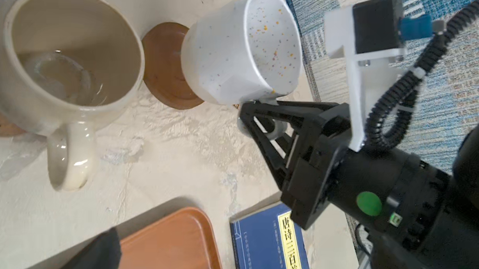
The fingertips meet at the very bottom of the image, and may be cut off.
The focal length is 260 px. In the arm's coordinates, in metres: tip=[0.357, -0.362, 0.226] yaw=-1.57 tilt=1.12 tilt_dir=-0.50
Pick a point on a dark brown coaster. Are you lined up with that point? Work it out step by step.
Dark brown coaster: at (163, 68)
Spot straight below the gripper: (70, 241)
Offset right in the image ≈ 0.052 m
Offset up in the image ≈ 0.178 m
Image right, in the arm's axes = (cos(yaw), sin(yaw)) = (cos(-1.57), sin(-1.57)) = (0.001, -1.000)
Image up, in the arm's axes = (-sin(yaw), cos(yaw)) = (1.000, 0.001)
Move = offset right × image right + offset up × image up = 0.052 × (0.001, -1.000) + 0.178 × (1.000, 0.001) = (0.178, -0.052) m
Target = tip + move = (0.357, -0.362) + (0.178, -0.052) = (0.535, -0.414) m
Distance to move = √(0.178² + (-0.052)²) = 0.185 m
Lined up (within 0.02 m)? 0.185 ≥ 0.02, so no
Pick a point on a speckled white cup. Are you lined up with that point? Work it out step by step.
Speckled white cup: at (232, 60)
Spot straight below the gripper: (70, 241)
Offset right in the image ≈ 0.044 m
Offset up in the image ≈ 0.122 m
Image right, in the arm's axes = (cos(yaw), sin(yaw)) = (cos(-1.57), sin(-1.57)) = (0.001, -1.000)
Image up, in the arm's axes = (-sin(yaw), cos(yaw)) = (1.000, 0.001)
Move = offset right × image right + offset up × image up = 0.044 × (0.001, -1.000) + 0.122 × (1.000, 0.001) = (0.122, -0.044) m
Target = tip + move = (0.357, -0.362) + (0.122, -0.044) = (0.479, -0.406) m
Distance to move = √(0.122² + (-0.044)²) = 0.130 m
Lined up (within 0.02 m)? 0.130 ≥ 0.02, so no
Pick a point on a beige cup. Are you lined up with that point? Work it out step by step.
Beige cup: at (58, 56)
Spot straight below the gripper: (70, 241)
Offset right in the image ≈ -0.051 m
Offset up in the image ≈ 0.145 m
Image right, in the arm's axes = (cos(yaw), sin(yaw)) = (cos(-1.57), sin(-1.57)) = (0.001, -1.000)
Image up, in the arm's axes = (-sin(yaw), cos(yaw)) = (1.000, 0.001)
Move = offset right × image right + offset up × image up = -0.051 × (0.001, -1.000) + 0.145 × (1.000, 0.001) = (0.145, 0.051) m
Target = tip + move = (0.357, -0.362) + (0.145, 0.051) = (0.502, -0.311) m
Distance to move = √(0.145² + 0.051²) = 0.154 m
Lined up (within 0.02 m)? 0.154 ≥ 0.02, so no
